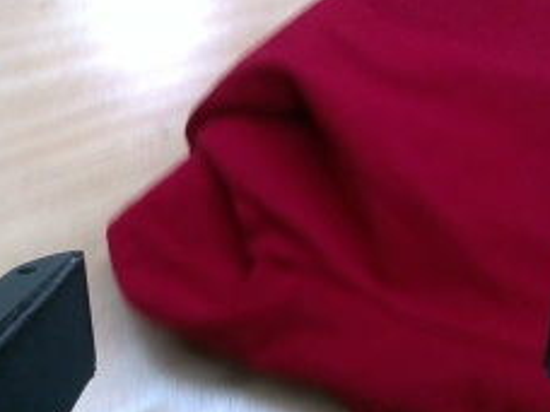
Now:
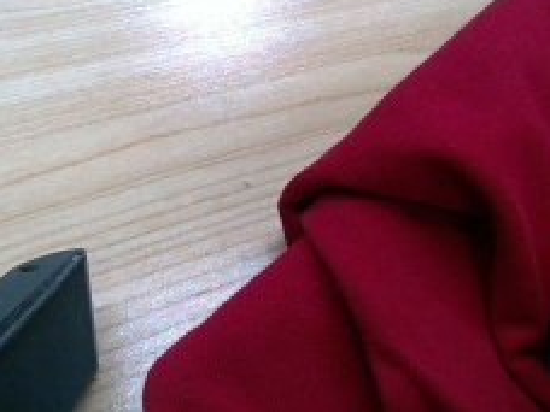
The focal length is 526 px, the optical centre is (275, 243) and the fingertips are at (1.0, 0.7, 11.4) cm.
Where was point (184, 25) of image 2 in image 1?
[122, 35]
